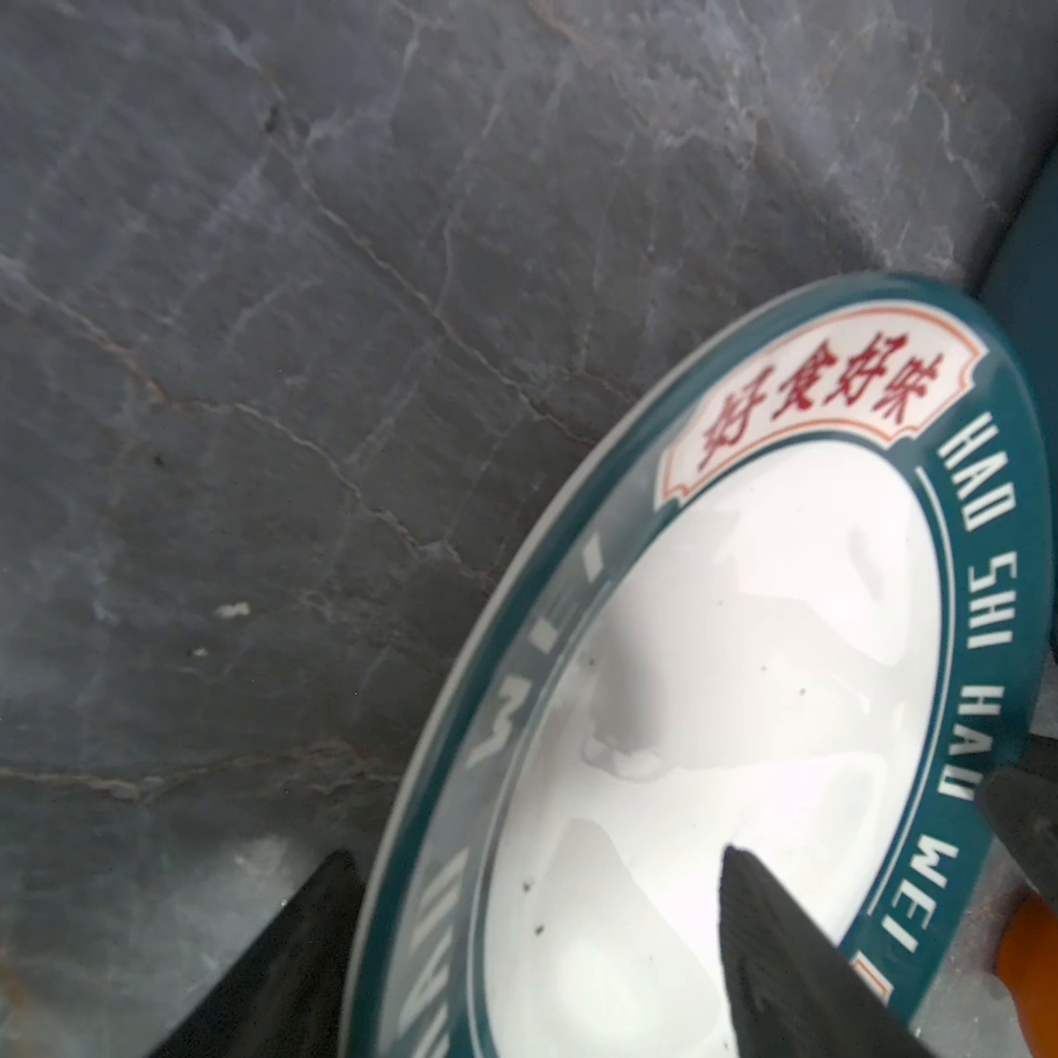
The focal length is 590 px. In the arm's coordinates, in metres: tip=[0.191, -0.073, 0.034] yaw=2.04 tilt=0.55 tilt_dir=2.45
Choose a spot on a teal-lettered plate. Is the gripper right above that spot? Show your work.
Teal-lettered plate: at (752, 659)
Spot straight below the gripper: (461, 768)
Gap right in the image ≈ 0.064 m
Gap up in the image ≈ 0.014 m
Image right, in the arm's axes = (cos(yaw), sin(yaw)) = (cos(2.04), sin(2.04)) = (-0.452, 0.892)
Image up, in the arm's axes = (-sin(yaw), cos(yaw)) = (-0.892, -0.452)
Move = gap right · image right + gap up · image up = 0.064 · (-0.452, 0.892) + 0.014 · (-0.892, -0.452) = (-0.041, 0.051) m
Target = tip + move = (0.191, -0.073) + (-0.041, 0.051) = (0.150, -0.022) m
Length of the move = √((-0.041)² + 0.051²) = 0.065 m
Lined up (within 0.02 m)? 0.065 ≥ 0.02, so no
